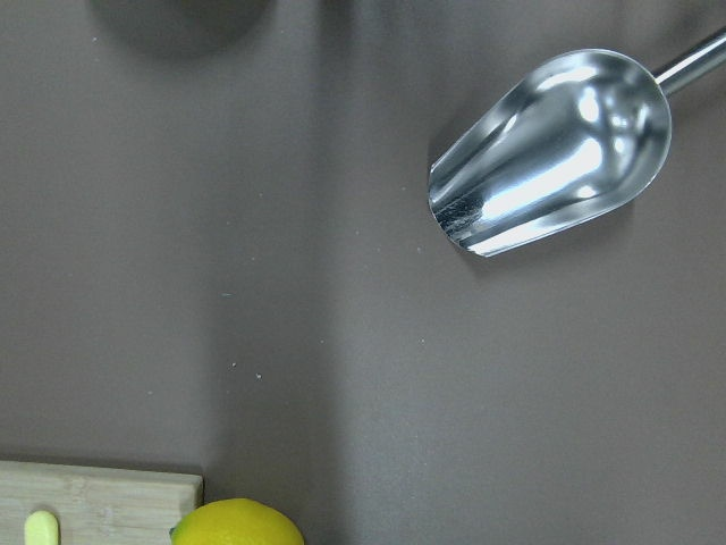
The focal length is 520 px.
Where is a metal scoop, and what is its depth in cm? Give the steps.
Pixel: (568, 148)
Edges: (554, 58), (613, 207)
Apparent size = sqrt((613 - 554)^2 + (207 - 58)^2) = 160 px
True size: about 9.9 cm
Depth = focal length * true size / apparent size = 520 * 9.9 / 160 = 32.2 cm
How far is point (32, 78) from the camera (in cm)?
37.0
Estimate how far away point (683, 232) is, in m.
0.36
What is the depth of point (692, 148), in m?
0.35
